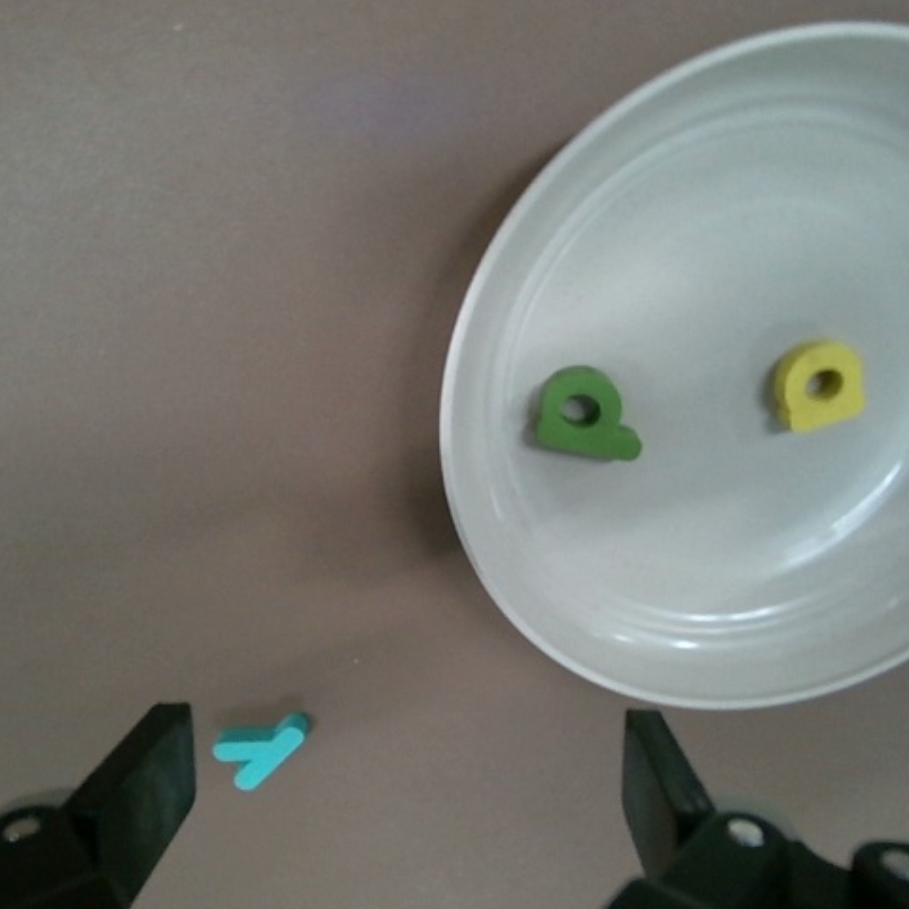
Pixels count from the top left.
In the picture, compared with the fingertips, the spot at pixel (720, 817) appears lower.
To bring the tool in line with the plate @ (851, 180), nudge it right.
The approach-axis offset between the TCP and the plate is 51 mm.
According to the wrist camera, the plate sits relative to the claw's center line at 131 mm up.
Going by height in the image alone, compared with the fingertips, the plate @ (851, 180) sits higher.
